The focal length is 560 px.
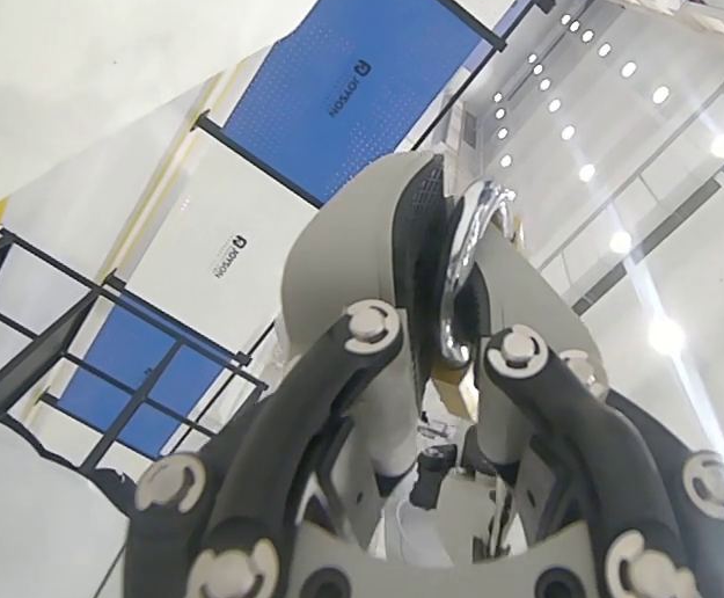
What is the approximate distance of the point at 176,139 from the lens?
11.913ft

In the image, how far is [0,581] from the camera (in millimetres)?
398

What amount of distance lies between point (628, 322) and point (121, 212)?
8043mm

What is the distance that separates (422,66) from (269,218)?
157.3 centimetres

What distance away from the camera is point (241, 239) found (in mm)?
4196

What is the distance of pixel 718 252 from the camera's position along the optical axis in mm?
8015

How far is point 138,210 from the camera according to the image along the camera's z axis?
401.0 cm

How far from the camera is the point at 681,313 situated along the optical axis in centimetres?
834.9

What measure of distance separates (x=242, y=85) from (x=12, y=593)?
3.450 metres

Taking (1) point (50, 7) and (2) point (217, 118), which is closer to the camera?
(1) point (50, 7)

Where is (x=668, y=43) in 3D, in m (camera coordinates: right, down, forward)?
(5.314, -4.408, 8.433)

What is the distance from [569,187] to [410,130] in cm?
752.6

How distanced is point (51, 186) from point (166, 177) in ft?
5.557

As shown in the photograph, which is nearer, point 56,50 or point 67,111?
point 56,50

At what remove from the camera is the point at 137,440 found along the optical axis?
546.5cm

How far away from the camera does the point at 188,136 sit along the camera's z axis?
3.807 meters

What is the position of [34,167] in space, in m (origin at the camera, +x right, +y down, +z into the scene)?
(-0.176, -0.071, 0.316)

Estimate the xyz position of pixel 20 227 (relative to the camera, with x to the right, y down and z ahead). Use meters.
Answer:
(-1.387, -0.296, 2.442)

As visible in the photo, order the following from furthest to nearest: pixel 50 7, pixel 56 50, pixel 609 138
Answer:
pixel 609 138, pixel 56 50, pixel 50 7

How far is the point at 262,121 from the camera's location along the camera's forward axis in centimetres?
357.3

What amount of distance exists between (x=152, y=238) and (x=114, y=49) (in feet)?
14.429

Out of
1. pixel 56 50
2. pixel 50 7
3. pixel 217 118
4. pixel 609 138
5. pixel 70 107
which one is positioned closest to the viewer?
pixel 50 7
